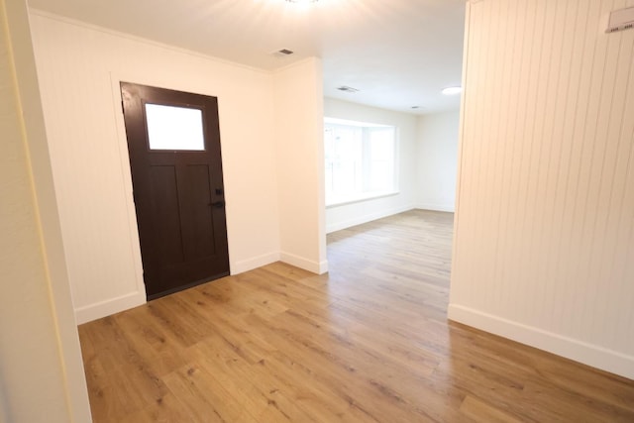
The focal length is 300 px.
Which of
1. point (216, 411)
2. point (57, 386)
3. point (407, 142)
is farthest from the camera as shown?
point (407, 142)

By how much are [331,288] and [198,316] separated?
54.3 inches

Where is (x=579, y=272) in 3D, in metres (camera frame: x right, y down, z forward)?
(1.78, 0.42, 2.00)

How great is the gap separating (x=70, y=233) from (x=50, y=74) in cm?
129

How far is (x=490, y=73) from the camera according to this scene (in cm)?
218

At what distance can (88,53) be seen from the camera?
2502mm

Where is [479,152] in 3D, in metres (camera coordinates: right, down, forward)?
(1.27, -0.46, 2.31)

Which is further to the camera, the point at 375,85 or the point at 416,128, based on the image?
the point at 416,128

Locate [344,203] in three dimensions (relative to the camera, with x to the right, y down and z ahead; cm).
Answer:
(56, -16, 608)

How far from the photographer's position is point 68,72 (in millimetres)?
2426

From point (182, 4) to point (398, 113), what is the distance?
5939 mm

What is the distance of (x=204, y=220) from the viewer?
3.40 meters

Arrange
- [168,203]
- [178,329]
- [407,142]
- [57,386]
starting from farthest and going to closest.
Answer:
[407,142]
[168,203]
[178,329]
[57,386]

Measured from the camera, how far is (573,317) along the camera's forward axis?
80.7 inches

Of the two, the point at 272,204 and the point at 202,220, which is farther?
the point at 272,204

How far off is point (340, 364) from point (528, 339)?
143 centimetres

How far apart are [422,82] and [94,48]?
4.00 m

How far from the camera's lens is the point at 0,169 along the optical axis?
0.48m

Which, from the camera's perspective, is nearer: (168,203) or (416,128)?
(168,203)

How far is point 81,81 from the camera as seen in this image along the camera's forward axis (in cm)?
249

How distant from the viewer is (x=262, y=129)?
12.5ft

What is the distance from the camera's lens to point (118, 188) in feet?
9.05

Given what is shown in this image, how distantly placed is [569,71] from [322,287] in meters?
2.75
